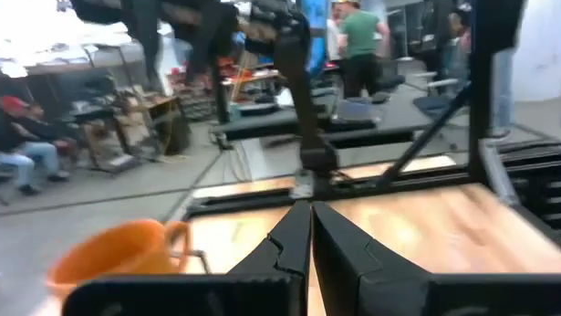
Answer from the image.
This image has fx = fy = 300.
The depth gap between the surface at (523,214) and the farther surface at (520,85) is 296.8 cm.
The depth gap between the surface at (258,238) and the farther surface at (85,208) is 285.3 cm.
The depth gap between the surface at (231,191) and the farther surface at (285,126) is 18.4 cm.
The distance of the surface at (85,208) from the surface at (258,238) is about 367.3 cm.
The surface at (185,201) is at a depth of 307.0 cm.
